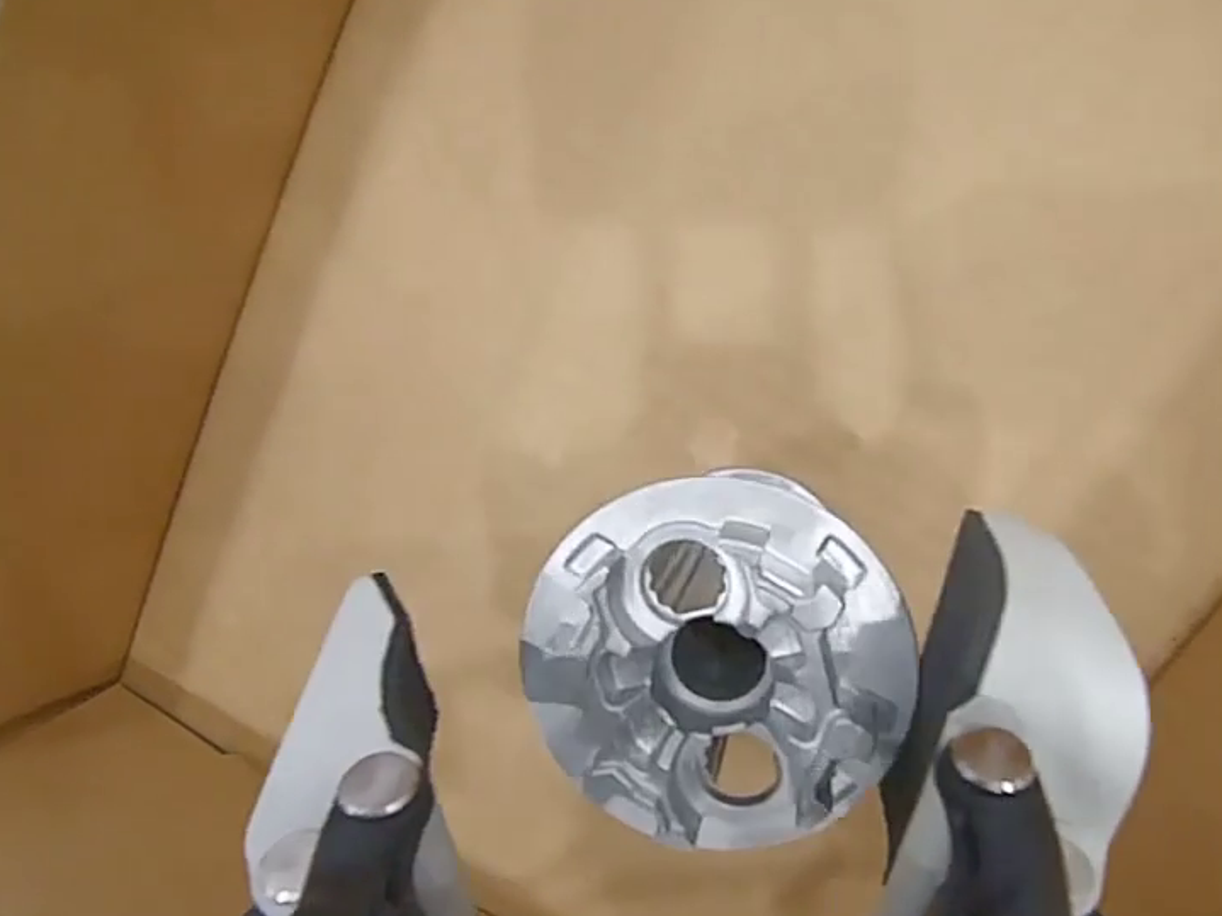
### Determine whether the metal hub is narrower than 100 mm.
Yes

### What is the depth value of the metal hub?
117 mm

